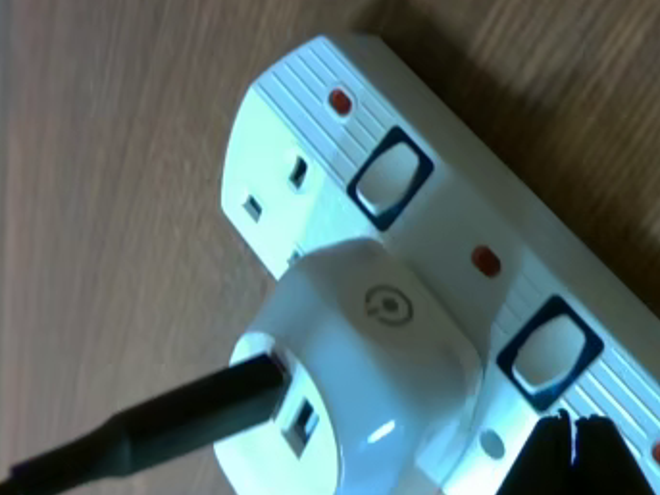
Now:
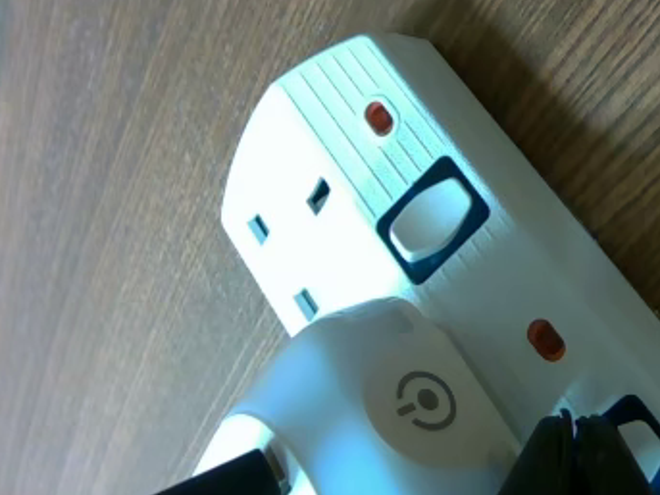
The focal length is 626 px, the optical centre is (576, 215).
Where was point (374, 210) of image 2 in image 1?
[343, 177]
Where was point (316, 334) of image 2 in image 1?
[301, 267]
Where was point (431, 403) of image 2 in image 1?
[393, 306]
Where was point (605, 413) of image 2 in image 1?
[537, 309]
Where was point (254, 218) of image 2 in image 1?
[248, 199]
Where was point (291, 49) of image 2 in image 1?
[266, 57]
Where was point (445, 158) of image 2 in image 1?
[395, 128]
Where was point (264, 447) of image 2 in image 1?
[269, 352]
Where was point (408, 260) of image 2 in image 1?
[374, 214]
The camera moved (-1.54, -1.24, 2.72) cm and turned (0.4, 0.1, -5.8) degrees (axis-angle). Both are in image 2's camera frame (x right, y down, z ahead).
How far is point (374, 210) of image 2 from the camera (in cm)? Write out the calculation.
Match in image 1: (343, 177)
Lens distortion: small
Without the rotation = (343, 177) rotated by (-0.4, -0.1, 5.8) degrees = (347, 158)
Shift in y = 158 - 210 = -52 px
Pixels from centre = 158 - 215 = -57 px
Depth = (focal length * move down - pixels from centre * move ahead) / shift = (626 * (-1.24) - (-57) * 2.72) / (-52) = (-776.24 - (-155.04)) / (-52) = -621.2 / (-52) = 11.9 cm
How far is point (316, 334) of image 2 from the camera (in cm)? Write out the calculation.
Match in image 1: (301, 267)
Lens distortion: small
Without the rotation = (301, 267) rotated by (-0.4, -0.1, 5.8) degrees = (295, 243)
Shift in y = 243 - 334 = -91 px
Pixels from centre = 243 - 215 = 28 px
Depth = (focal length * move down - pixels from centre * move ahead) / shift = (626 * (-1.24) - 28 * 2.72) / (-91) = (-776.24 - 76.16) / (-91) = -852.4 / (-91) = 9.4 cm
